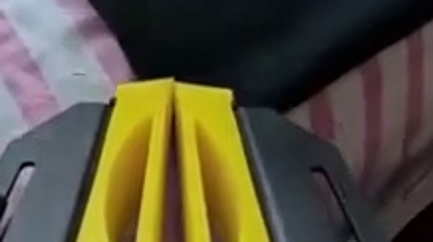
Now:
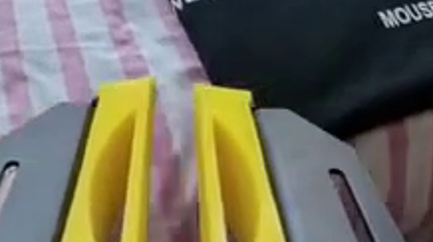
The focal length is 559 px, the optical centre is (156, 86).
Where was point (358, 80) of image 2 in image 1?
[324, 7]
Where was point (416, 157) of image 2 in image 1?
[390, 99]
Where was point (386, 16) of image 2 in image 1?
out of view
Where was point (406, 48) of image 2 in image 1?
out of view
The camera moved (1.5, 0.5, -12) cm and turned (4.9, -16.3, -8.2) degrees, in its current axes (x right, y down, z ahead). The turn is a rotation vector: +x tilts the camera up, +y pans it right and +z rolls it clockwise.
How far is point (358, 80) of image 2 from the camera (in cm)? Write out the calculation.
Match in image 1: (324, 7)
Lens distortion: too large to triangulate
Depth by eye ≈ 32.5 cm
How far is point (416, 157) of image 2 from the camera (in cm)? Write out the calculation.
Match in image 1: (390, 99)
Lens distortion: too large to triangulate
Depth by eye ≈ 34.3 cm
